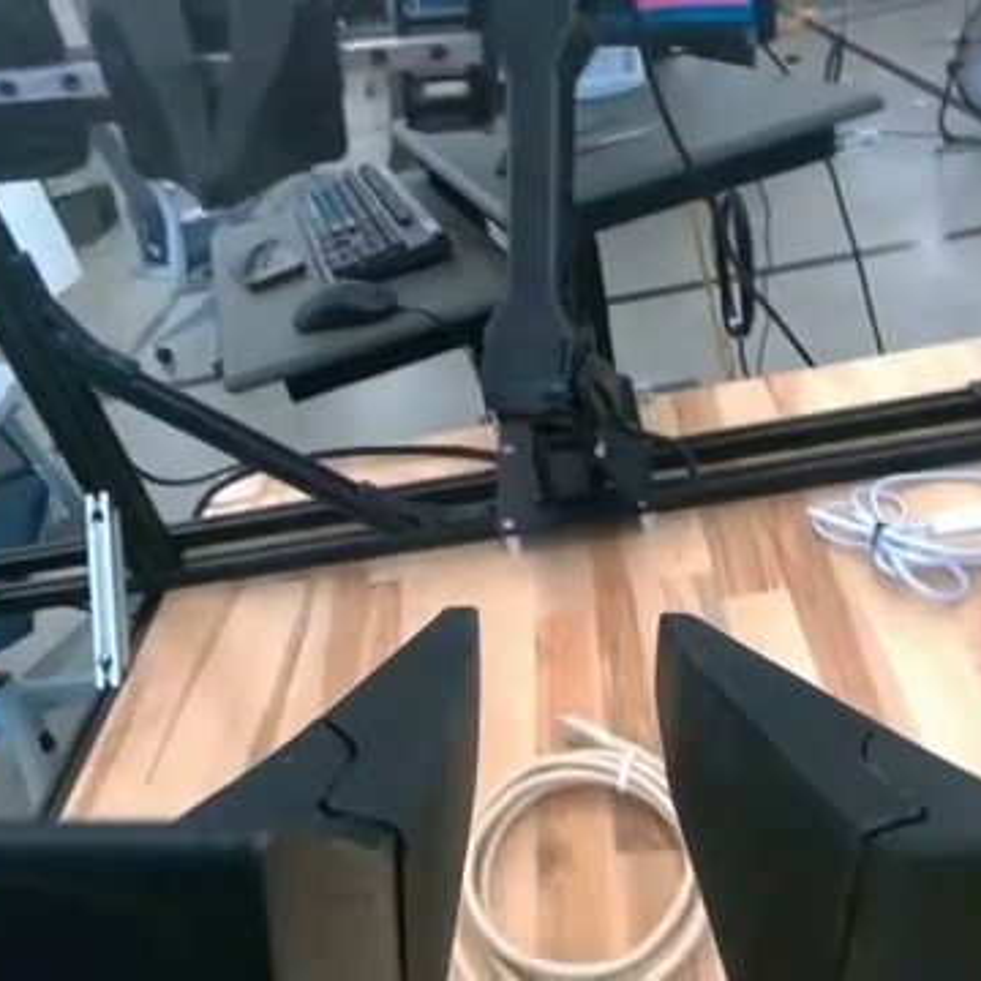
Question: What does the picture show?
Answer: A robot's black gripper fingers are open above a wooden tabletop with coiled cables, with a black metal frame and a computer desk behind it.

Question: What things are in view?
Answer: Black gripper fingers, a wooden tabletop, coiled cables, a black metal frame, a keyboard, a mouse and grey desks.

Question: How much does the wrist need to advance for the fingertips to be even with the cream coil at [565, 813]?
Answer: 30.0 cm

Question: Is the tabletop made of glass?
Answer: No, it looks like wood.

